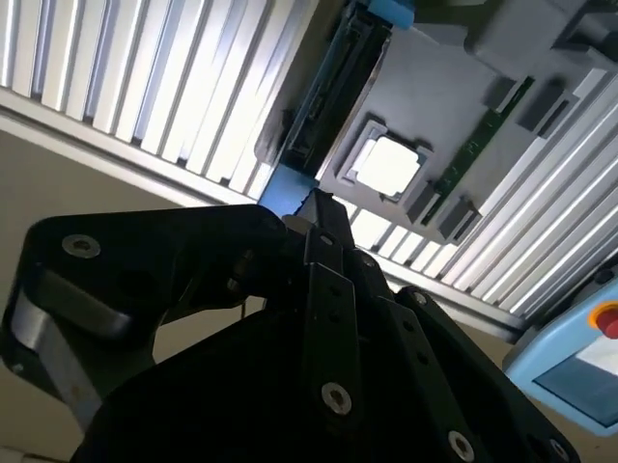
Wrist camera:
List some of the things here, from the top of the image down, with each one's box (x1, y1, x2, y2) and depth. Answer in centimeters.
green memory module: [421, 77, 534, 226]; 29.3 cm
white square chip: [351, 136, 421, 197]; 31.0 cm

